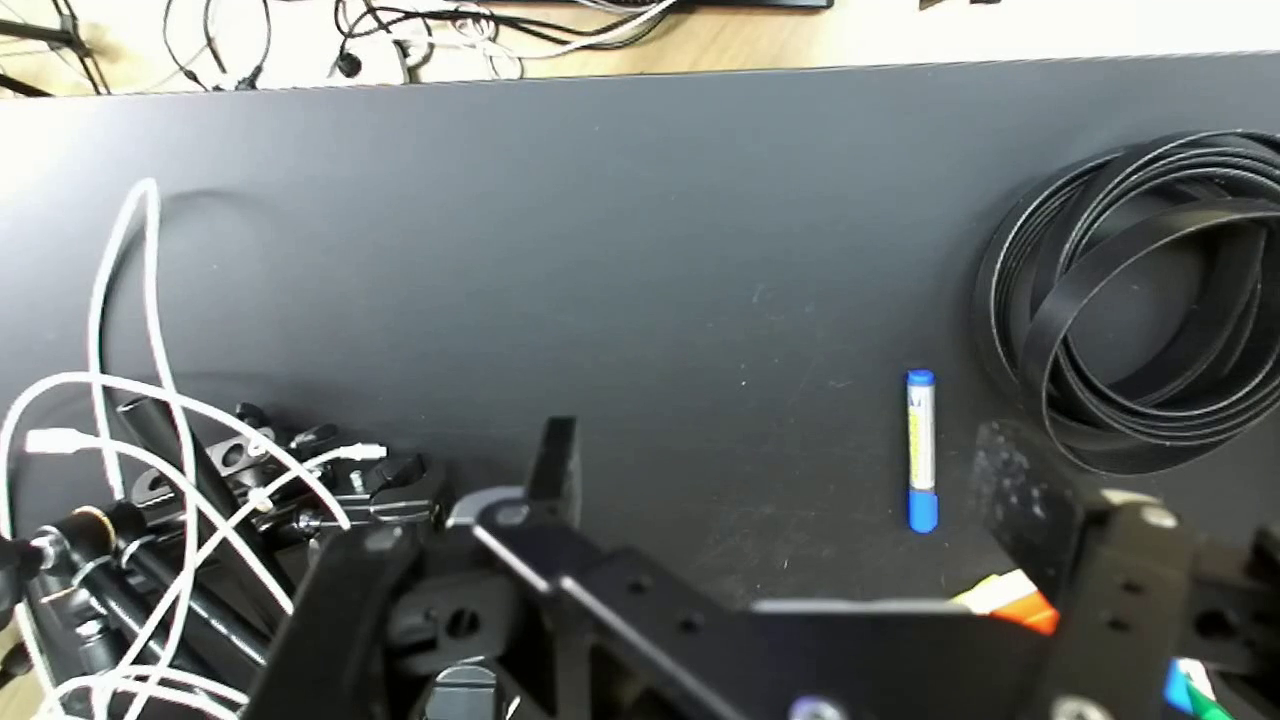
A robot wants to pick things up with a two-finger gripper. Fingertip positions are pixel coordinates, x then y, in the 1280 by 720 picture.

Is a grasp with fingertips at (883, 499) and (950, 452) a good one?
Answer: Yes

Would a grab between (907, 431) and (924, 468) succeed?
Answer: No

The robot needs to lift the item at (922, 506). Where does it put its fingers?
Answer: [[893, 453], [939, 447]]

